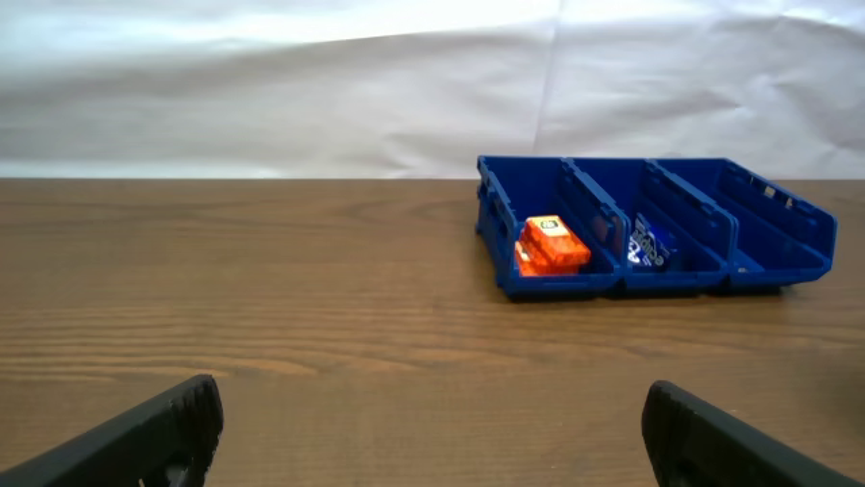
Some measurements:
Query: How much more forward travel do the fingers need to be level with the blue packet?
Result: Roughly 31.8 cm
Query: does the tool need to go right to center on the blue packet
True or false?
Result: True
